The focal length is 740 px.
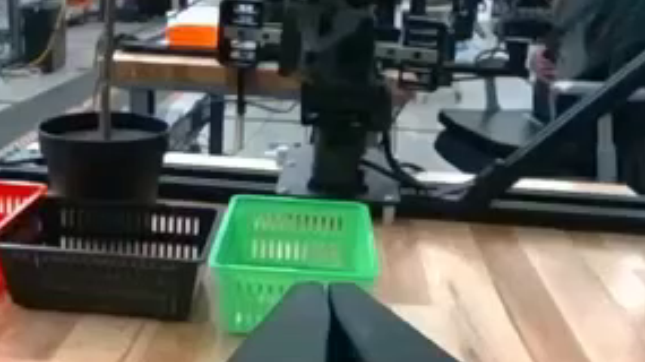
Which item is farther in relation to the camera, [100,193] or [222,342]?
[100,193]

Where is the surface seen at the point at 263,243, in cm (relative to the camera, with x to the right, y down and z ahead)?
(-5.4, 5.5, 64.8)

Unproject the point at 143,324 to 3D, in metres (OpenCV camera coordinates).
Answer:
(-0.133, 0.106, 0.531)

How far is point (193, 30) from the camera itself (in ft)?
6.683

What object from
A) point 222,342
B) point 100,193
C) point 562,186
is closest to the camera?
point 222,342

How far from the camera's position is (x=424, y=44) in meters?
0.591

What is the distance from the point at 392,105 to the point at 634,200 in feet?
0.974

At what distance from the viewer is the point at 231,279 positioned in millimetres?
514

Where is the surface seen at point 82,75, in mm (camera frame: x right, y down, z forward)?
(-1785, -780, 5323)

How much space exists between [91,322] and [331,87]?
36.2cm

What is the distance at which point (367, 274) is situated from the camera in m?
0.545

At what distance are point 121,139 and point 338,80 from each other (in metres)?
0.235

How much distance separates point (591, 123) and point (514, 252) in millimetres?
171

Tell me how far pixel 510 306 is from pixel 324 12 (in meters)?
0.291

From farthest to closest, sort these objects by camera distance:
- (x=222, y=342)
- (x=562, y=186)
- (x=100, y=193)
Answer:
(x=562, y=186) > (x=100, y=193) > (x=222, y=342)

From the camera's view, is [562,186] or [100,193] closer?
[100,193]

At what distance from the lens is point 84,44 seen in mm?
5638

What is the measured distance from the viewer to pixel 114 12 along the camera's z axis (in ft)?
2.188

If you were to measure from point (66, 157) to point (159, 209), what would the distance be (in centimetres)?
9.5

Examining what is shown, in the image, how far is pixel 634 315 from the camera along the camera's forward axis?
0.612 metres

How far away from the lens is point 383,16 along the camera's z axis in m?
0.646

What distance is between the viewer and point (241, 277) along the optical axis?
0.514 m
